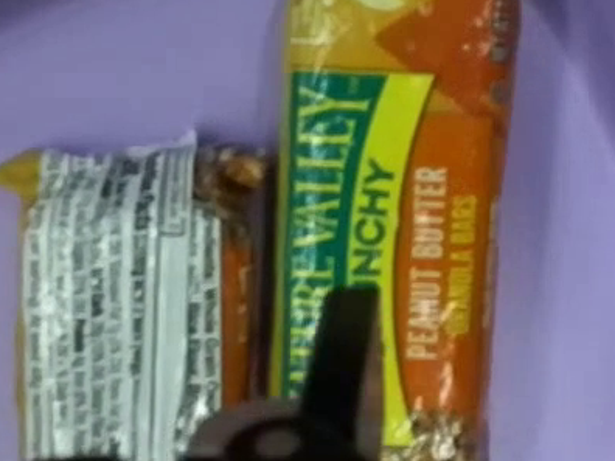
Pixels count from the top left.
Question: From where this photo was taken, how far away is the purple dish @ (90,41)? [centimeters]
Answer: about 22.2 cm

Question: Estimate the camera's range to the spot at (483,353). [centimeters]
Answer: about 20.6 cm

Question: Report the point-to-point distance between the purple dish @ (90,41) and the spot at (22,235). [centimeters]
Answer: about 4.1 cm

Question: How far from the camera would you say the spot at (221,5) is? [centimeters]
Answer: about 22.0 cm

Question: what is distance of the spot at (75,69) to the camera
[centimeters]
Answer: about 22.3 cm

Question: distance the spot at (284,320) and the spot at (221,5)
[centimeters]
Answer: about 6.2 cm

